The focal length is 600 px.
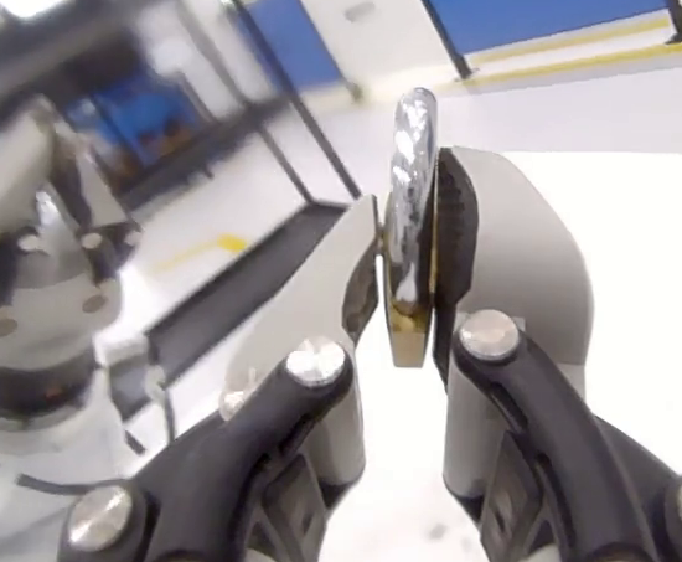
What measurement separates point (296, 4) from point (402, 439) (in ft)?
13.790

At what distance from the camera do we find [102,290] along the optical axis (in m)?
0.308

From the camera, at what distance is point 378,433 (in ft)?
1.575

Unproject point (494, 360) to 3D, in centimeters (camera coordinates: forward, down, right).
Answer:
(8.9, 1.2, 2.3)

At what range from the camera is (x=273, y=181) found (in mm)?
3565

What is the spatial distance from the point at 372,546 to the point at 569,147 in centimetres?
193.0

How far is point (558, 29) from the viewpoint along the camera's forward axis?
2.633 metres

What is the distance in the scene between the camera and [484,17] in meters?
2.923

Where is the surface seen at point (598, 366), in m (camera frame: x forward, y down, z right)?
(0.399, 0.060, 0.177)

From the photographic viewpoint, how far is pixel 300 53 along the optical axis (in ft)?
14.802

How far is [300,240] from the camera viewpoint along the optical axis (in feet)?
4.982

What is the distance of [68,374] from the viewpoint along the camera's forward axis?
33.7 cm

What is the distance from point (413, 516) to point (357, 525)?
0.143 feet

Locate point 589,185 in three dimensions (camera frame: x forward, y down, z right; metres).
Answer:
(0.580, -0.097, 0.256)

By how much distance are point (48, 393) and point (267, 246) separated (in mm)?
1268

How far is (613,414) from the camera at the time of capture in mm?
363

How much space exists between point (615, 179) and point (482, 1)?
2.681 meters
